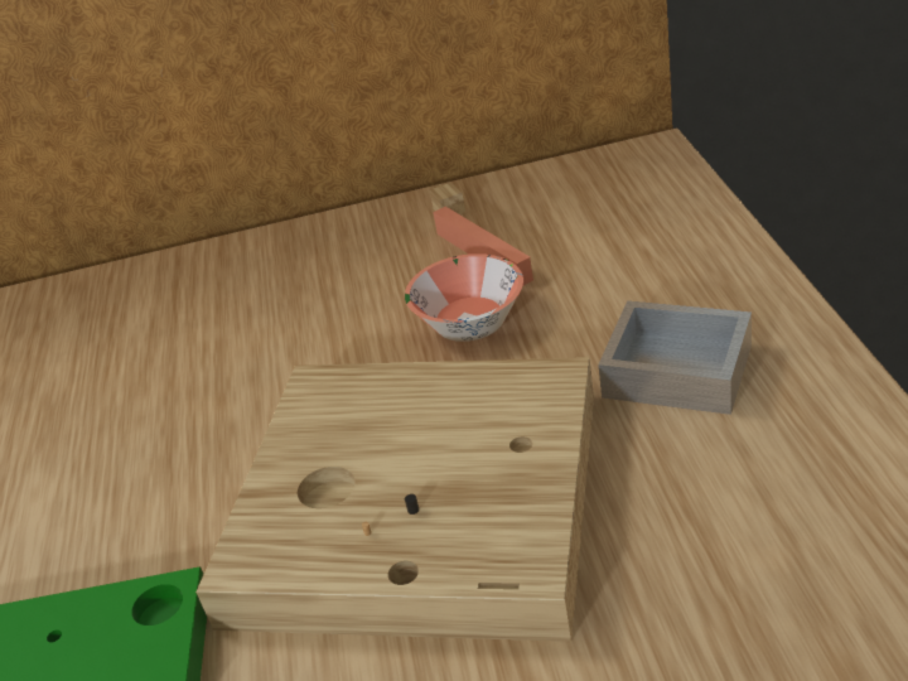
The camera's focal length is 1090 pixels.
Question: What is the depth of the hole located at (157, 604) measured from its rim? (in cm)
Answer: 1.2 cm

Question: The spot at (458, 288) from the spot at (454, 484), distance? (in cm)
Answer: 24.0 cm

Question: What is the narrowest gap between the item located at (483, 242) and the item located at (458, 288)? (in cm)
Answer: 1.2 cm

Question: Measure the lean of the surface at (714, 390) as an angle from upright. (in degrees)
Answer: 0°

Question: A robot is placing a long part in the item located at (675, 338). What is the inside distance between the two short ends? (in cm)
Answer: 7.1 cm

